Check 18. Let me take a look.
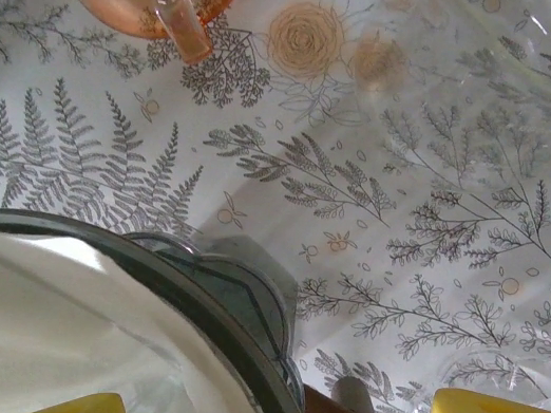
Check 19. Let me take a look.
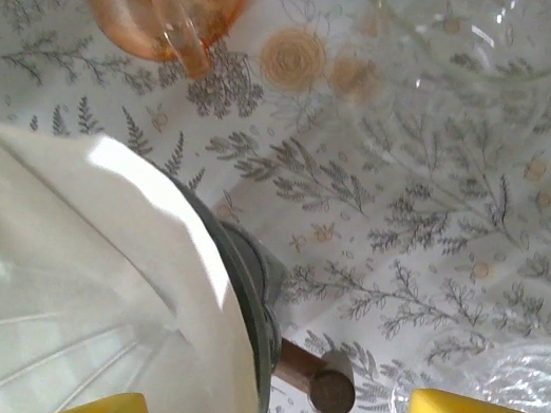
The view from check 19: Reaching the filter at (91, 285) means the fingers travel 6 centimetres to the left, 1 centimetre up and 4 centimetres forward.
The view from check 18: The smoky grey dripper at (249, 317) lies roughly 5 centimetres from the fingertips.
